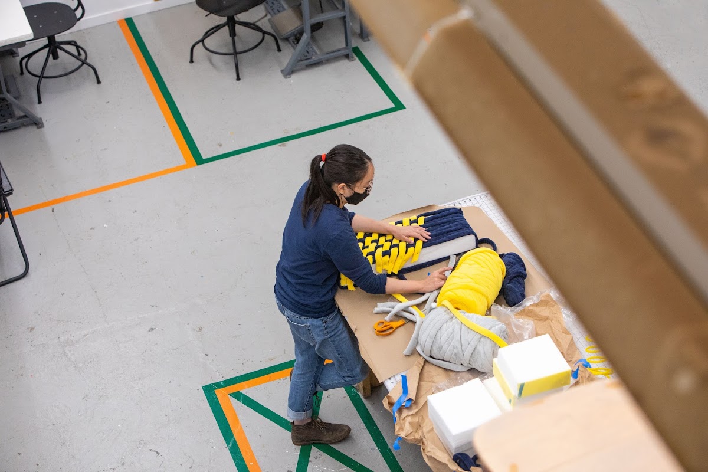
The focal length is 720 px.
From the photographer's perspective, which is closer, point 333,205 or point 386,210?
point 333,205

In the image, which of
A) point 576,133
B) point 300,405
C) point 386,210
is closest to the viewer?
point 576,133

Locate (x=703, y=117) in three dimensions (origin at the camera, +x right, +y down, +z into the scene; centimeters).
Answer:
(15, -5, 31)

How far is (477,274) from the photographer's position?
11.7ft

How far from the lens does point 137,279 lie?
5488 mm

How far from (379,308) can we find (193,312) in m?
2.09

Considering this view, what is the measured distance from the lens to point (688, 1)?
813cm

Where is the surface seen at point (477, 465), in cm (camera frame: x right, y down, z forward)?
(52, 96, 303)

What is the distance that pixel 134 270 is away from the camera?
5559mm

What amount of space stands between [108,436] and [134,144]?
2.99 metres

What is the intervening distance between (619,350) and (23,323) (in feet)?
18.1

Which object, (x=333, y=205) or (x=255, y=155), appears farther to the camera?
(x=255, y=155)

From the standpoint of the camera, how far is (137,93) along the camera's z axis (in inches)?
282

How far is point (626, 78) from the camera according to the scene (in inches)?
13.3

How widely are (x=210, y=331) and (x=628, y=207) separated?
496cm

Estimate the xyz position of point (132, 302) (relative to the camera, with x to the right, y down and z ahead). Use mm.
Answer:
(-1640, 491, 5336)

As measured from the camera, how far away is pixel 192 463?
439cm

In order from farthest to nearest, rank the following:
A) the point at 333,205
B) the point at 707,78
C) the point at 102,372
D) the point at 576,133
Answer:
the point at 707,78 → the point at 102,372 → the point at 333,205 → the point at 576,133

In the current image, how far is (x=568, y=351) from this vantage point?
11.1 ft

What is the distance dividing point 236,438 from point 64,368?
4.52 feet

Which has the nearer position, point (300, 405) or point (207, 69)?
point (300, 405)

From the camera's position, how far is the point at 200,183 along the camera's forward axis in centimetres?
621

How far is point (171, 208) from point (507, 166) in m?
5.85
